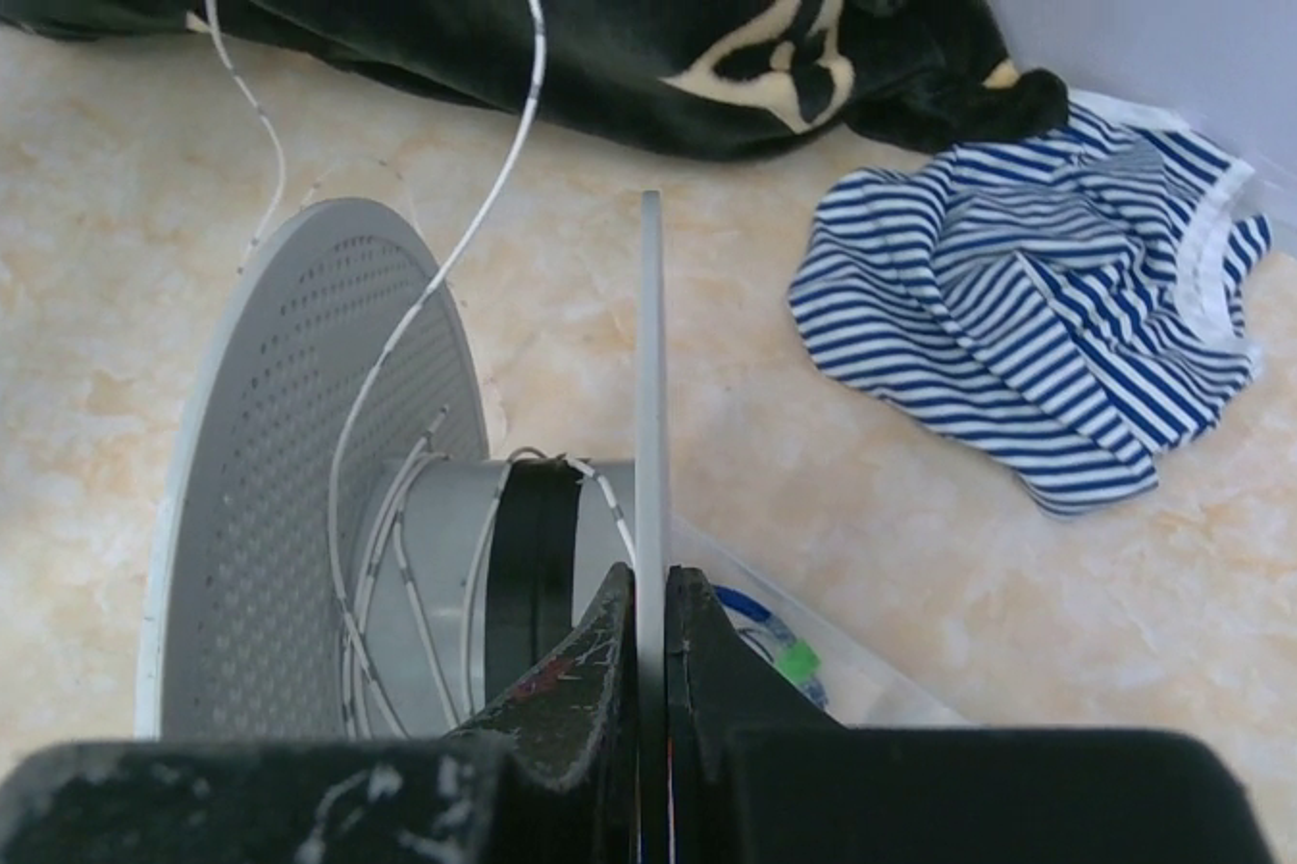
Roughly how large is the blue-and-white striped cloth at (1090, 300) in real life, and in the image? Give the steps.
Physical size ~ 21.7 cm
Edges: (879, 169), (1237, 391)
Size in pixels = sqrt((1237 - 879)**2 + (391 - 169)**2) = 421 px
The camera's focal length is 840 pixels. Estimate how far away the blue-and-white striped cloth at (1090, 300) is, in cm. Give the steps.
Depth = focal length * physical size / size in pixels = 840 * 21.7 / 421 = 43.3 cm
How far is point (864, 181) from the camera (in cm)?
46.4
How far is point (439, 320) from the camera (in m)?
0.210
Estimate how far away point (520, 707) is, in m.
0.084
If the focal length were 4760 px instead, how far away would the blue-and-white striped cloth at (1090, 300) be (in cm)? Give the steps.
Depth = focal length * physical size / size in pixels = 4760 * 21.7 / 421 = 245.3 cm
